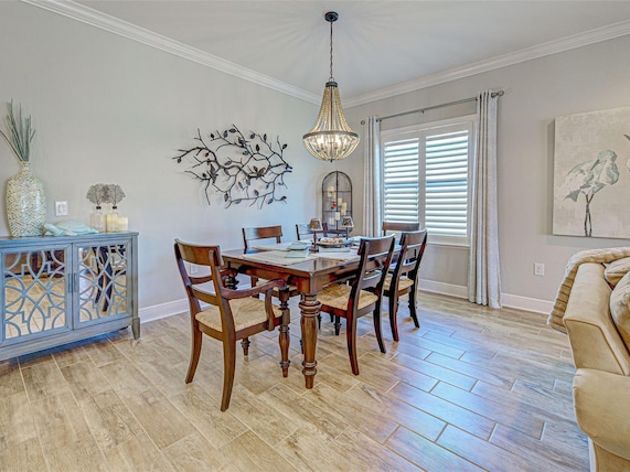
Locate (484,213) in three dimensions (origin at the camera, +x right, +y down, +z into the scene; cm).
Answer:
(184, -24, 361)

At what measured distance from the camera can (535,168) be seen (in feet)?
11.2

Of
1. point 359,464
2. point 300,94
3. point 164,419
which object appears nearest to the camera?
point 359,464

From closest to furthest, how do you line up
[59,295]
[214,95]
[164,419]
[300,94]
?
[164,419]
[59,295]
[214,95]
[300,94]

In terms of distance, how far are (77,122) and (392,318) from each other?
118 inches

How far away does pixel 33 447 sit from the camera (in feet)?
5.02

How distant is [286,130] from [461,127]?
2.14 m

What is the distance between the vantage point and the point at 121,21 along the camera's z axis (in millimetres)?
2809

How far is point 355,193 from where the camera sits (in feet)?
16.1

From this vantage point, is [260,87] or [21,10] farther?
[260,87]

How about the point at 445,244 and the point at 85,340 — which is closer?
the point at 85,340

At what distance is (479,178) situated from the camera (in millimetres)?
3633

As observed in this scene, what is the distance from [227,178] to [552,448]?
135 inches

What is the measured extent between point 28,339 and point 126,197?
1.30 meters

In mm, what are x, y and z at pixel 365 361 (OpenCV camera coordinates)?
(365, 903, 2390)

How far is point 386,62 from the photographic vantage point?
361cm

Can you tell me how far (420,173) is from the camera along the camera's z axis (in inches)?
165

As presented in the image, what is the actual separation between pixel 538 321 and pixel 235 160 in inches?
139

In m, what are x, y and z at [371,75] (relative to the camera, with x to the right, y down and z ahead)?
(0.67, -1.92, 3.97)

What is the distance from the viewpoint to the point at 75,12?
2.60 meters

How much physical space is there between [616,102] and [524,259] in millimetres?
1616

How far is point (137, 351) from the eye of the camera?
8.32 ft
